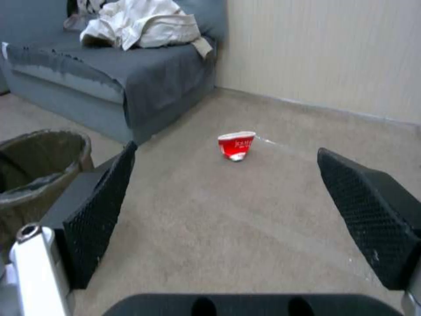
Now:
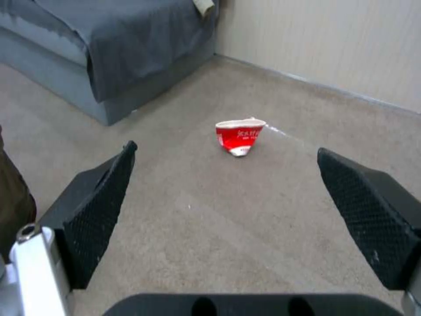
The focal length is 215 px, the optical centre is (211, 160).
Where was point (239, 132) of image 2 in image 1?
[236, 142]
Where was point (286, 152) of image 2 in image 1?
[273, 155]
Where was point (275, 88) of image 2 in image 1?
[266, 110]
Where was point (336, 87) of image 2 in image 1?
[315, 104]
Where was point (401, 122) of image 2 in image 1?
[367, 126]
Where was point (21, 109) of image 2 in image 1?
hidden
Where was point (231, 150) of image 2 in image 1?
[230, 156]
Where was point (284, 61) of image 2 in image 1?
[272, 87]
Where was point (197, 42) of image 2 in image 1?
[200, 79]
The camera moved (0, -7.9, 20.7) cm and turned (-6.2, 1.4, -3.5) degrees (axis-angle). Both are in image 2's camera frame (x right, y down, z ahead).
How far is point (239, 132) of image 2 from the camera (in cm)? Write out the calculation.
Match in image 1: (236, 142)
Lens distortion: small, but non-square pixels can throw off triangulation
Depth ≈ 67.5 cm
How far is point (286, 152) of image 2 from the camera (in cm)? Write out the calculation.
Match in image 1: (273, 155)
Lens distortion: small
Without the rotation = (273, 155) rotated by (6.2, -1.4, 3.5) degrees = (269, 135)
Disparity in x = 269 − 286 = -17 px
Pixels from centre = 269 − 211 = 58 px
Depth = (focal length × move right − pixels from centre × move ahead) ÷ disparity = (215 × 0 − 58 × 20.7) ÷ (-17) = (0 − 1200.6) ÷ (-17) = -1200.6 ÷ (-17) = 70.6 cm
